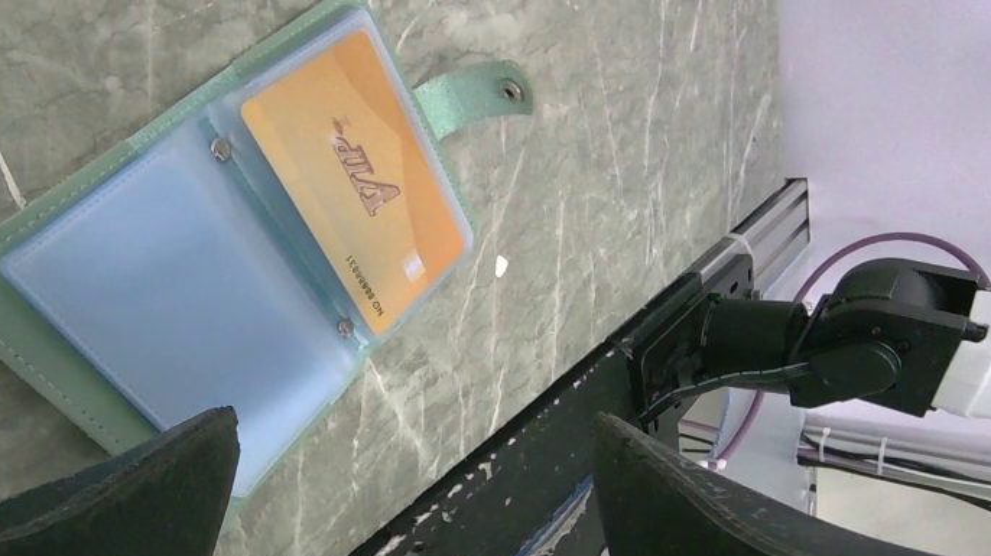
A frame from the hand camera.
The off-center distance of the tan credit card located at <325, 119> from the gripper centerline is 3.0 cm left.
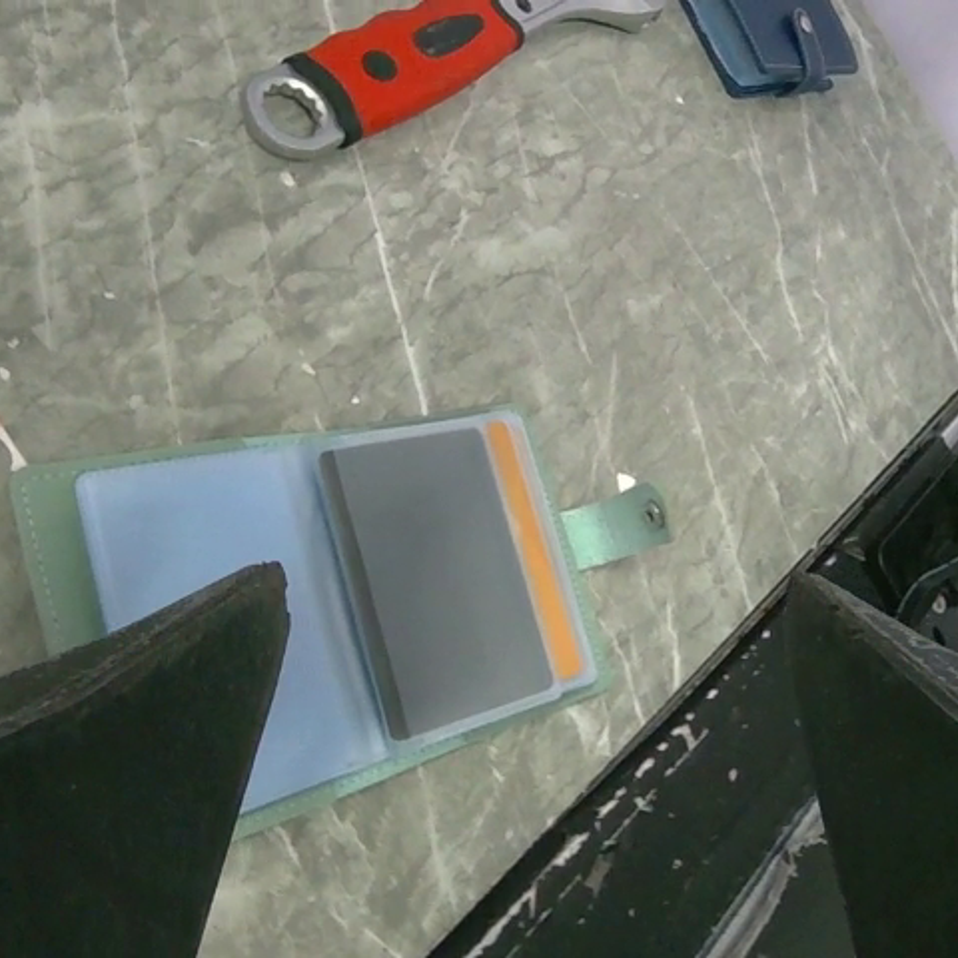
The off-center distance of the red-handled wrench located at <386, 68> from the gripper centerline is 6.1 cm left.
